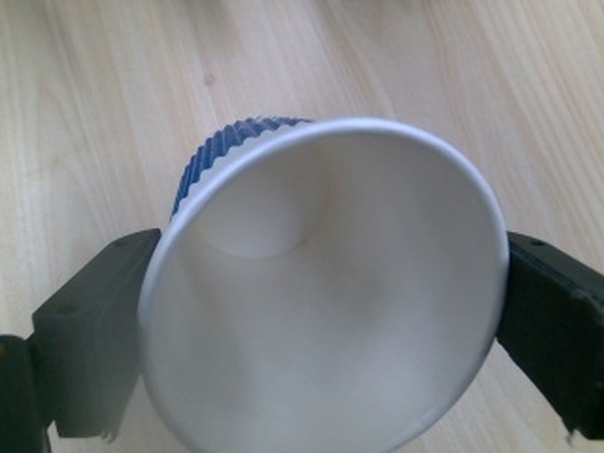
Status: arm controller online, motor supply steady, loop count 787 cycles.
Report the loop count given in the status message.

787 cycles

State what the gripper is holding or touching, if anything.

The gripper is holding a paper cup between its two dark jaws.

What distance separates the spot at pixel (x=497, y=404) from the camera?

177 mm.

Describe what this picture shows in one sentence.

A white-lined paper cup with a ridged blue outside is held between two dark gripper jaws above a light wooden surface.

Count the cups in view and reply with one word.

One

